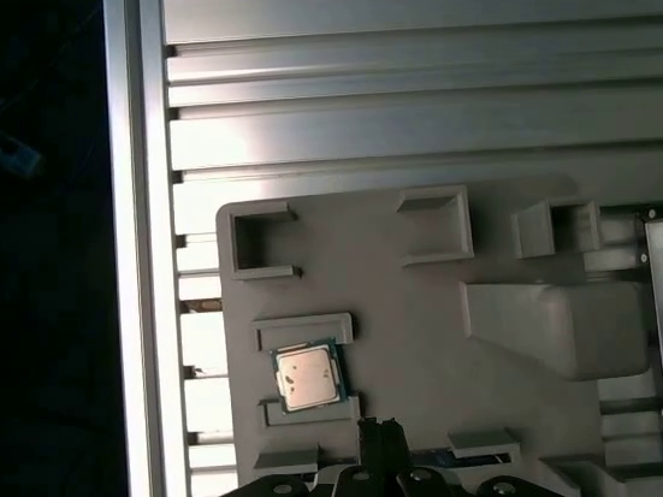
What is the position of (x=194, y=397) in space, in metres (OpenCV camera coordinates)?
(-0.083, 0.090, 0.287)

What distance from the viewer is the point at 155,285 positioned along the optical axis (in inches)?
11.54

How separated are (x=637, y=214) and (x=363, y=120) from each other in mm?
177

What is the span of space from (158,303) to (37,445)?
110.9 cm

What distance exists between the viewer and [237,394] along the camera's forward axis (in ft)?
0.92

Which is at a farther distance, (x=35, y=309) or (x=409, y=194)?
(x=35, y=309)

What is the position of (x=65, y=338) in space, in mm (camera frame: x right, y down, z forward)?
(-630, 214, 1132)

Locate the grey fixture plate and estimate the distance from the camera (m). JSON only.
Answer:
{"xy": [442, 348], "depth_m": 0.278}

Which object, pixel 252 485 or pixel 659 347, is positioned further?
pixel 659 347

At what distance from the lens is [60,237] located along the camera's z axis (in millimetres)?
1145

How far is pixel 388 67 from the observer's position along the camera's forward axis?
0.30m

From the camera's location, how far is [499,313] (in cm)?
21.5

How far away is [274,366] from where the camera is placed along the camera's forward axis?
268 mm

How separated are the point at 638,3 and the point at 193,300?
33.5 cm

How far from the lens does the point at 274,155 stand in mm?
296

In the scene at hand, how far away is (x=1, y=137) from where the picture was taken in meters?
1.15

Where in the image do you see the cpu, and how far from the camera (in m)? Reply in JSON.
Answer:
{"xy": [308, 376], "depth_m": 0.266}

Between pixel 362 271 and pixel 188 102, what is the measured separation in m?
0.15

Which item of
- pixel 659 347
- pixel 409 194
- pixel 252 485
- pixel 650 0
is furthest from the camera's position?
pixel 650 0
